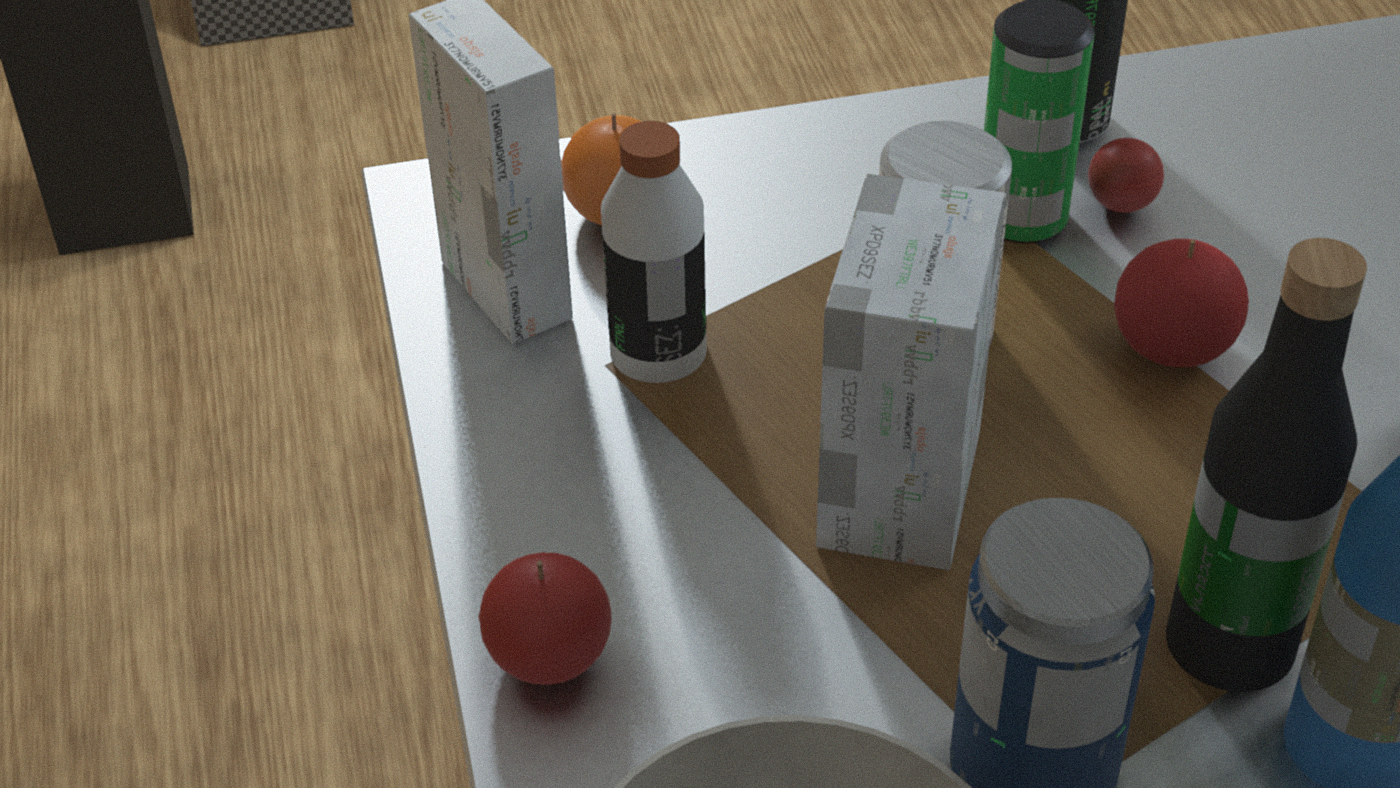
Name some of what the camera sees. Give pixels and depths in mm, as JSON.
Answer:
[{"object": "jar", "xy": [1052, 648], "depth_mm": 802}, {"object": "bottle", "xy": [654, 259], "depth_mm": 1035}]

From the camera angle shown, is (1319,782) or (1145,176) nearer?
(1319,782)

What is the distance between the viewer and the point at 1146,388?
1.086m

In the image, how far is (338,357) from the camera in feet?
7.386

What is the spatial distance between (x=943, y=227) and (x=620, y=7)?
186.4cm

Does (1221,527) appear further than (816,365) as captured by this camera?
No

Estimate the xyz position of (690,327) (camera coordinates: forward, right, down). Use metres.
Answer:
(1.077, -0.005, -0.035)

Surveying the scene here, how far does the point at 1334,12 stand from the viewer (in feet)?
8.868

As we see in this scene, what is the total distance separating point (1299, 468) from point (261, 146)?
1.889 m

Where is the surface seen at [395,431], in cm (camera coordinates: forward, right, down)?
(216.7, -32.0, 3.9)

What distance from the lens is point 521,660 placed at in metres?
0.920

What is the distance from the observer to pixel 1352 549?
0.822 m

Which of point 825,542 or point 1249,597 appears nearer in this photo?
point 1249,597

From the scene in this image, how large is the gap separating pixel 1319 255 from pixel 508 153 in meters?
0.414

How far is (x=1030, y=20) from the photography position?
109.7cm

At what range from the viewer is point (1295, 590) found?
35.26 inches

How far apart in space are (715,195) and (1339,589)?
19.24 inches

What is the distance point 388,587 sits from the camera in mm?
2012
